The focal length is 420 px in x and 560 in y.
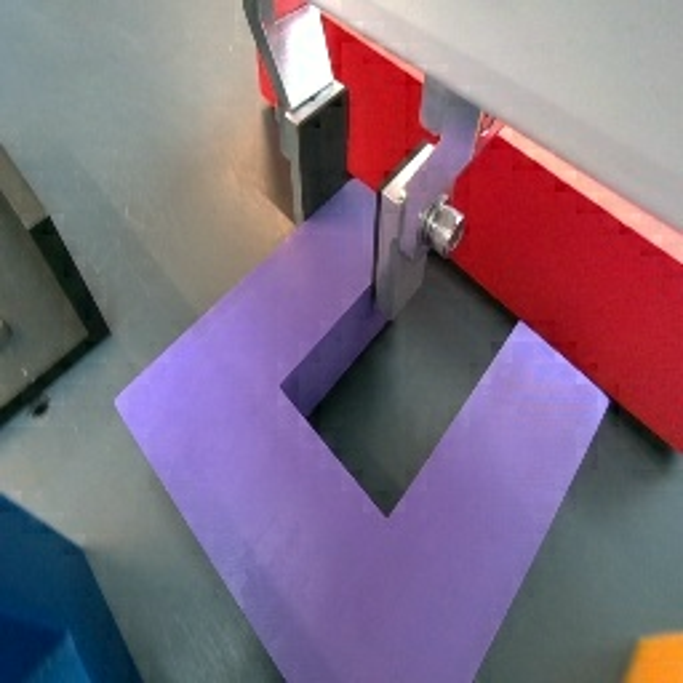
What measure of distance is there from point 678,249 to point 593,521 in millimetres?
70

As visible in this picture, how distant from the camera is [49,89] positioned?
0.755 ft

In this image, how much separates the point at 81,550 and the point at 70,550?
0.037 ft

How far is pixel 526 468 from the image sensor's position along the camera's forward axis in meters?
0.120

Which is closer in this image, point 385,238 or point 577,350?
point 385,238

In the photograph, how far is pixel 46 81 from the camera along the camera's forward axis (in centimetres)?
23.3

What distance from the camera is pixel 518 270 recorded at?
0.159 metres

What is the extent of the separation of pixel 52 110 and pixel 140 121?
0.159ft

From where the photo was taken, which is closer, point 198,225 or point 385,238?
point 385,238

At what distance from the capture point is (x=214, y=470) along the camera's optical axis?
0.117 metres

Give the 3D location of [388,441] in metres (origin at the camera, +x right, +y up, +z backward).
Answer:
(0.020, -0.027, -0.150)

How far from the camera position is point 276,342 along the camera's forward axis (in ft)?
0.447

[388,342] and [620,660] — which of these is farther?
[388,342]

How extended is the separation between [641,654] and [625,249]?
0.091 meters

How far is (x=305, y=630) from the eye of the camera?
0.335 feet

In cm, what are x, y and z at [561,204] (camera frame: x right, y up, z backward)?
(7.5, 3.4, -13.6)

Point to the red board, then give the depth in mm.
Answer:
(564, 214), 136 mm

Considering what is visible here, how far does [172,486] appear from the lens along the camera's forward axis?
115 mm
